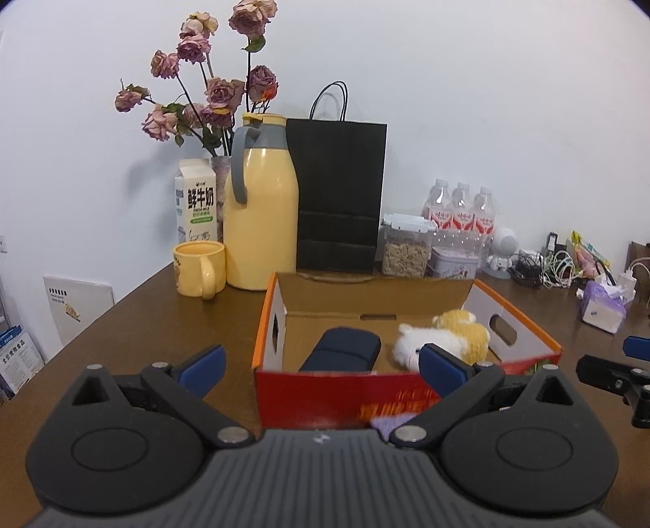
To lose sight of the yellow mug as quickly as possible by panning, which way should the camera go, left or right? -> right
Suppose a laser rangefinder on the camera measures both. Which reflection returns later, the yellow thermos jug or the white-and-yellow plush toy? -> the yellow thermos jug
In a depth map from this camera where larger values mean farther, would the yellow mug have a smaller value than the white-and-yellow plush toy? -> no
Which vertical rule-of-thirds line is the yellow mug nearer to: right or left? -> left
